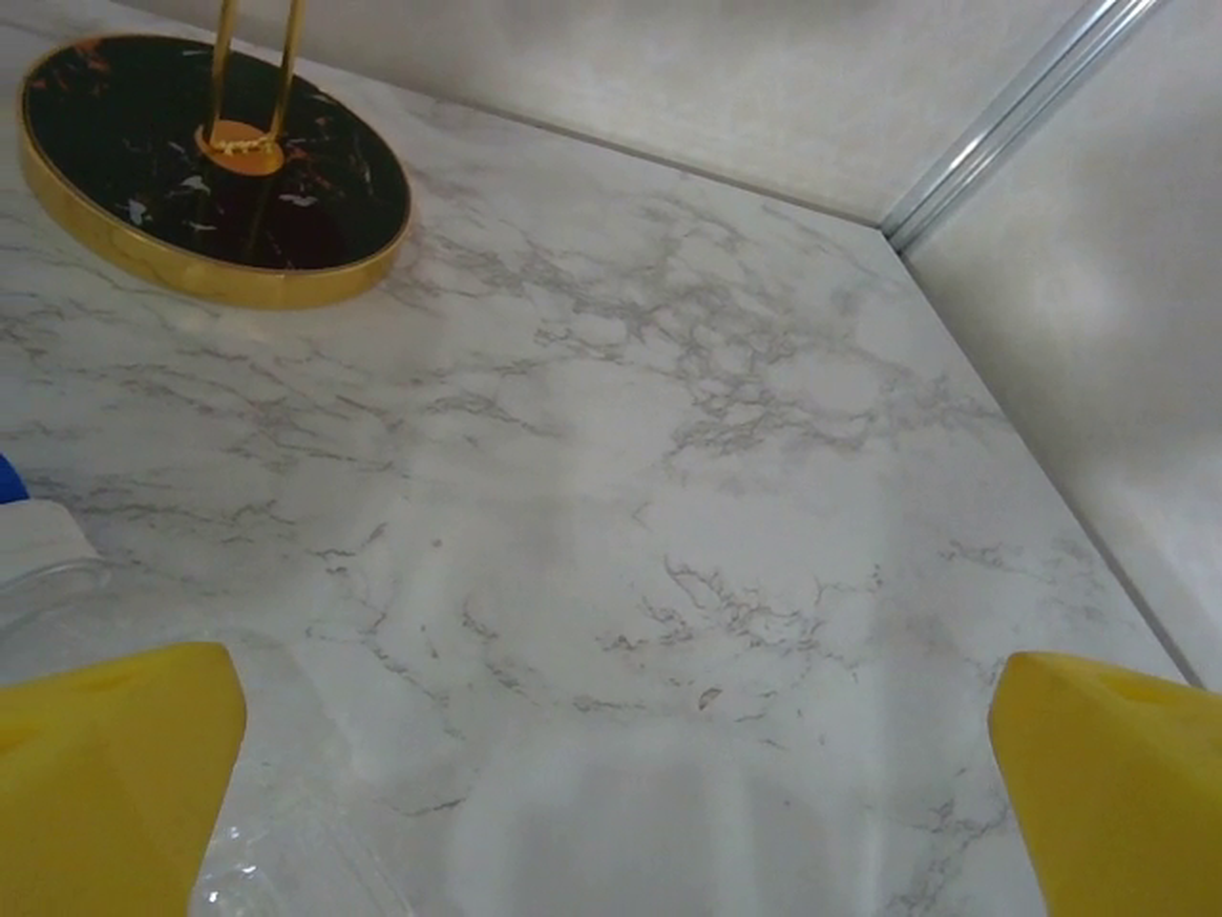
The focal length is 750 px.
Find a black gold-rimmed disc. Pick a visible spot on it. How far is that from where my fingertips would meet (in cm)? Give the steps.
Where the fingertips would meet: pixel (615, 688), depth ~ 9.5 cm
Black gold-rimmed disc: pixel (210, 172), depth ~ 30.9 cm
Ahead = object depth - fingertip depth = 30.9 - 9.5 = 21.4 cm
Right of the fingertips ~ -16.7 cm
Down from the fingertips ~ -14.8 cm
Total distance = sqrt(ahead**2 + right**2 + down**2) = sqrt(21.4**2 + (-16.7)**2 + (-14.8)**2) = 30.9 cm
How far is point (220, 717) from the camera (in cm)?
9.2
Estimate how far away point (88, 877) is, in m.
0.07
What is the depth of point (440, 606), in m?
0.27
